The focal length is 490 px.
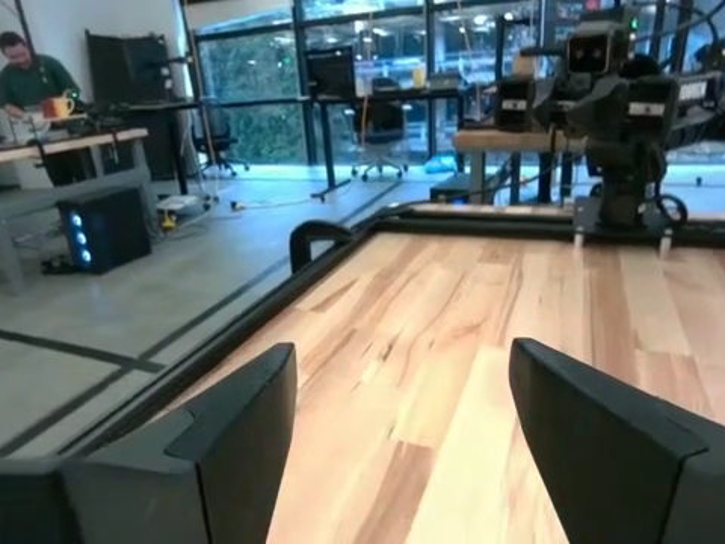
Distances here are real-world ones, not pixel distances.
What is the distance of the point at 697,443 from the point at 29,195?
3.747 meters

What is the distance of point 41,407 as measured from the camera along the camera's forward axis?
1.840 m

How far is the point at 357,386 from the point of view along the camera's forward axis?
420mm

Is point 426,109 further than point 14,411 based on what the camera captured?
Yes

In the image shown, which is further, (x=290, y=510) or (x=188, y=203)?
(x=188, y=203)

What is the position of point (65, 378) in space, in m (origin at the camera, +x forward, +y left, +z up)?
(2.031, 1.256, -0.451)

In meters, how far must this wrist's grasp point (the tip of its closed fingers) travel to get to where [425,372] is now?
0.335

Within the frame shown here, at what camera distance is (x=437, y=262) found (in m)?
0.685

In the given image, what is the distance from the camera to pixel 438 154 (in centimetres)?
448.0

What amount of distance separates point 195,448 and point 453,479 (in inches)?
11.43

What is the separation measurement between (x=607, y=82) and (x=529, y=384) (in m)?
0.529

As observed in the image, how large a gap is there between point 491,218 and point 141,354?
1891 millimetres

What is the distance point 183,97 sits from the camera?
4.643 m

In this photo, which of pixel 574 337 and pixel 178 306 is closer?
pixel 574 337

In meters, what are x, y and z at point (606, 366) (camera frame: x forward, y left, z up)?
(0.421, -0.210, -0.081)

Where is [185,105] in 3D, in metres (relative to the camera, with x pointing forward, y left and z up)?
(4.253, 1.554, 1.461)

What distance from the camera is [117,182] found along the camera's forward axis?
331.6 cm

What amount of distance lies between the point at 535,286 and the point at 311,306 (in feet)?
0.877

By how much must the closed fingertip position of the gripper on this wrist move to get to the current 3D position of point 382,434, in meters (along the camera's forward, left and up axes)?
(0.253, -0.007, -0.101)

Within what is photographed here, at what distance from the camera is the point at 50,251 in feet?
10.801

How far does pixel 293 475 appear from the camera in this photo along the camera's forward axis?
1.081 ft

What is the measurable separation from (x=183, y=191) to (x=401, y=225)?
4453 mm

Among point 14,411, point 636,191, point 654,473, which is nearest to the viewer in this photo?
point 654,473

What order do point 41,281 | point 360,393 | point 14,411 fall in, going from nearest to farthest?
point 360,393 → point 14,411 → point 41,281

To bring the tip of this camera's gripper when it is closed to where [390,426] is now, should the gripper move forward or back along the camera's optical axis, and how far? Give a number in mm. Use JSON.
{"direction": "forward", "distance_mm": 260}

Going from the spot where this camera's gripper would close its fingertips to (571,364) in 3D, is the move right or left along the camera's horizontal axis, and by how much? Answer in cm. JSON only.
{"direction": "right", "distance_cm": 3.0}

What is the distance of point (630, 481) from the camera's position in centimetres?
6.6
